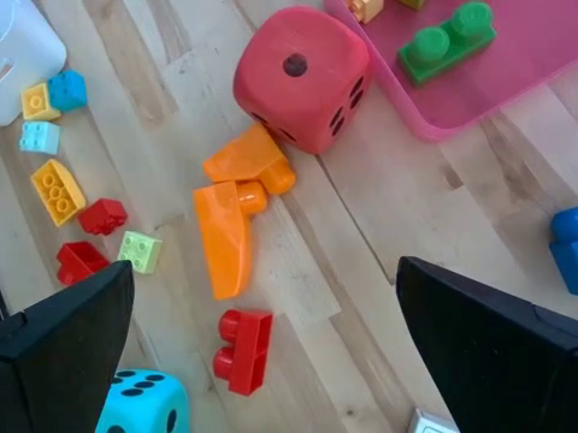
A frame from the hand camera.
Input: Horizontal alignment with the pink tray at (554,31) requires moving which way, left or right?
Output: right
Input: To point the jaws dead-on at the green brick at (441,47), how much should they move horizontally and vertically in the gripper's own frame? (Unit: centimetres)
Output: right by 13.6 cm, up by 7.1 cm
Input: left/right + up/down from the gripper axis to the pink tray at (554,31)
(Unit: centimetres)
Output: right by 22.9 cm, up by 8.3 cm
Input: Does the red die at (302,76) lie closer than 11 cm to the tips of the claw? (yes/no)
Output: no
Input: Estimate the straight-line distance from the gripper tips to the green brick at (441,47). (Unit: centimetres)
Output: about 26.1 cm
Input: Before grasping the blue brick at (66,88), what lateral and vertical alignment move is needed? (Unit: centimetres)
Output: left by 18.7 cm, up by 3.8 cm
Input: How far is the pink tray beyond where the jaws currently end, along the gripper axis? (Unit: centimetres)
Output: about 23.1 cm
